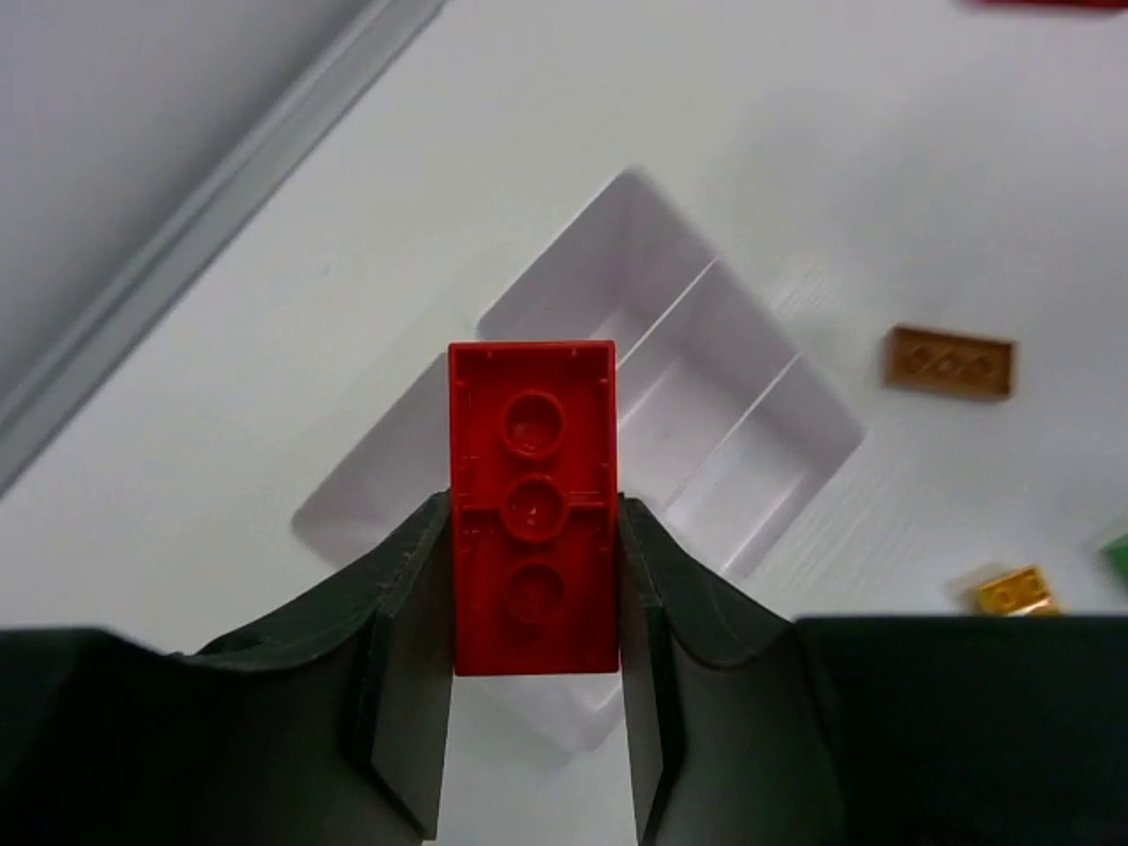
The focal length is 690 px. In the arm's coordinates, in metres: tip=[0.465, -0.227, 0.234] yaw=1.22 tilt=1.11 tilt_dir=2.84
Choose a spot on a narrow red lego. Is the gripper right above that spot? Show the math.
Narrow red lego: at (534, 485)
Going straight down, the gripper lands at: (539, 509)
Error right in the picture ≈ 0.002 m
Error up in the picture ≈ 0.003 m
Picture right, in the arm's axes = (cos(yaw), sin(yaw)) = (cos(1.22), sin(1.22)) = (0.344, 0.939)
Picture up, in the arm's axes = (-sin(yaw), cos(yaw)) = (-0.939, 0.344)
Move = error right · picture right + error up · picture up = 0.002 · (0.344, 0.939) + 0.003 · (-0.939, 0.344) = (-0.002, 0.003) m
Target = tip + move = (0.465, -0.227) + (-0.002, 0.003) = (0.463, -0.224) m
Distance to move = √((-0.002)² + 0.003²) = 0.004 m
Lined up (within 0.02 m)? 0.004 < 0.02, so yes
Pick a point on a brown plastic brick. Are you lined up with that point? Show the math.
Brown plastic brick: at (926, 360)
Going straight down, the gripper lands at: (539, 509)
Error right in the picture ≈ 0.178 m
Error up in the picture ≈ 0.101 m
Picture right, in the arm's axes = (cos(yaw), sin(yaw)) = (cos(1.22), sin(1.22)) = (0.344, 0.939)
Picture up, in the arm's axes = (-sin(yaw), cos(yaw)) = (-0.939, 0.344)
Move = error right · picture right + error up · picture up = 0.178 · (0.344, 0.939) + 0.101 · (-0.939, 0.344) = (-0.034, 0.202) m
Target = tip + move = (0.465, -0.227) + (-0.034, 0.202) = (0.431, -0.025) m
Distance to move = √((-0.034)² + 0.202²) = 0.205 m
Lined up (within 0.02 m)? 0.205 ≥ 0.02, so no
